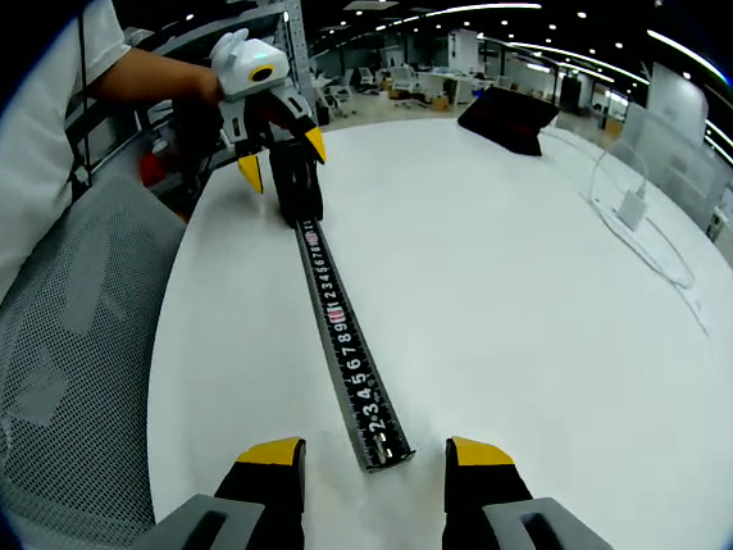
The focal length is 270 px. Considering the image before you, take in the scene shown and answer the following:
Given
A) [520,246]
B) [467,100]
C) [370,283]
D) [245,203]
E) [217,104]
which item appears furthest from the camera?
[467,100]

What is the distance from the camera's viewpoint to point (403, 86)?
3699 millimetres

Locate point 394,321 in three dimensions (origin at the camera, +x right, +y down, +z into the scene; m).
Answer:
(0.019, 0.032, 0.185)

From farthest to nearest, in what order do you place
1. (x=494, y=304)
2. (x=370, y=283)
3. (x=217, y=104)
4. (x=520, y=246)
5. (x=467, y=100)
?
1. (x=467, y=100)
2. (x=217, y=104)
3. (x=520, y=246)
4. (x=370, y=283)
5. (x=494, y=304)

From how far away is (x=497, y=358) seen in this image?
15.6 centimetres

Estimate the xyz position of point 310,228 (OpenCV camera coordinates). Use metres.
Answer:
(-0.053, -0.045, 0.254)

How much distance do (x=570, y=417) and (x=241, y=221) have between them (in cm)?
37.8

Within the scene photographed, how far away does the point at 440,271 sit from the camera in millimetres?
216

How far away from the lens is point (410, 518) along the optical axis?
9.4cm

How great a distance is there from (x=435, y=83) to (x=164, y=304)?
14.923 ft

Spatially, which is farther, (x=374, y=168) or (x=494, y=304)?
(x=374, y=168)

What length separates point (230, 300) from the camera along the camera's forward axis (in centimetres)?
21.5

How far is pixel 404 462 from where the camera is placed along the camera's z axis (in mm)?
117

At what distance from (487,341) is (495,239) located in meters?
0.119

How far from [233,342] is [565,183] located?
503mm

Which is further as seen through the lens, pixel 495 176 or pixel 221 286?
pixel 495 176

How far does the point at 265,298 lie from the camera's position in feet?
0.696

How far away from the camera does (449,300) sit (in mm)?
194

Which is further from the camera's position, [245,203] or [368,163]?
[368,163]

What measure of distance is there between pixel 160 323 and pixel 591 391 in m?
0.365

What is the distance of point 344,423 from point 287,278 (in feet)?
0.432

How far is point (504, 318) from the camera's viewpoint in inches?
6.99

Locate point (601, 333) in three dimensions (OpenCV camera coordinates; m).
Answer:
(0.191, 0.041, 0.155)
